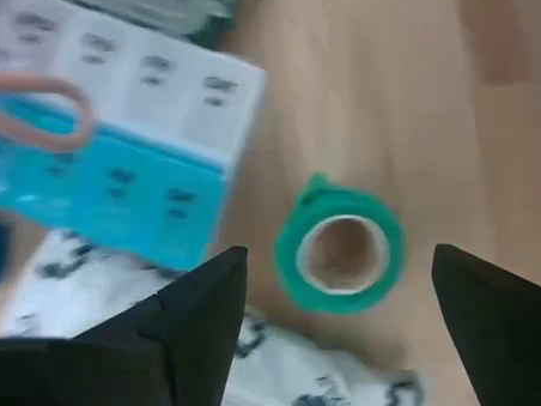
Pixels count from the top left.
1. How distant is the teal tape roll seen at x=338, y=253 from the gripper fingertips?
Something like 8.7 cm.
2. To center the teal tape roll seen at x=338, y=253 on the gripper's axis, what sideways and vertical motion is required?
You'd move 0.6 cm right and 4.1 cm down.
